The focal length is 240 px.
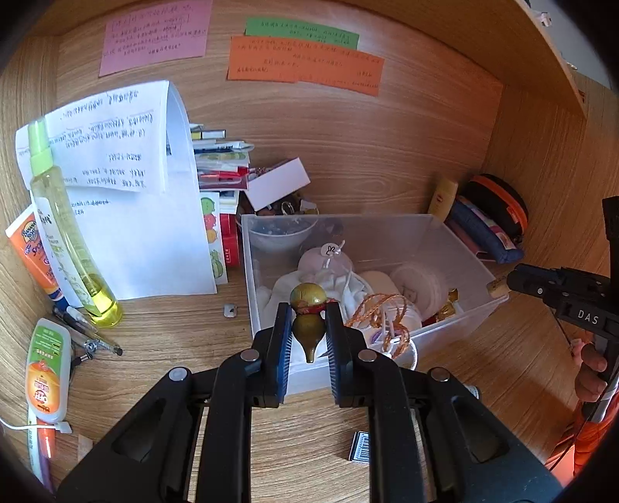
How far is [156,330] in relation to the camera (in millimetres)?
195

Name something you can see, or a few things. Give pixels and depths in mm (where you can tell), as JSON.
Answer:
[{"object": "small olive-gold gourd charm", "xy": [308, 306], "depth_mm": 114}, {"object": "clear plastic bin", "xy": [445, 333]}, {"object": "yellow spray bottle", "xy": [66, 228]}, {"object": "orange cord", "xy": [377, 310]}]

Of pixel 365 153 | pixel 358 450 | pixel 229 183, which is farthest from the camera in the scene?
pixel 365 153

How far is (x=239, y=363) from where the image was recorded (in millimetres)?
69

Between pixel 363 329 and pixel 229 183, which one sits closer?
pixel 363 329

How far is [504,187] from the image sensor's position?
32.9 centimetres

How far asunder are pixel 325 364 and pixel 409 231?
0.775ft

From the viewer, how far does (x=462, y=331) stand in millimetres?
204

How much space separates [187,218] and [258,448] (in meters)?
0.197

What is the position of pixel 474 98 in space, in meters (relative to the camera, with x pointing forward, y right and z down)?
(0.305, 0.318, -0.295)

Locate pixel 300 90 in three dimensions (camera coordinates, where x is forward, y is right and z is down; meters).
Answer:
(0.255, -0.012, -0.204)

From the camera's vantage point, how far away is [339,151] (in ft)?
1.070

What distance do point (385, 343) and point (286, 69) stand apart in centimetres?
30.7

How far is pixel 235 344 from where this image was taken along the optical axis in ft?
0.666

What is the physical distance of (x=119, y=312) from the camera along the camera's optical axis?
19.3 centimetres

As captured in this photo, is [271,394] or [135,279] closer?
[271,394]

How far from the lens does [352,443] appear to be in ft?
0.455

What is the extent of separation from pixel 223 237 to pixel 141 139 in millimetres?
145
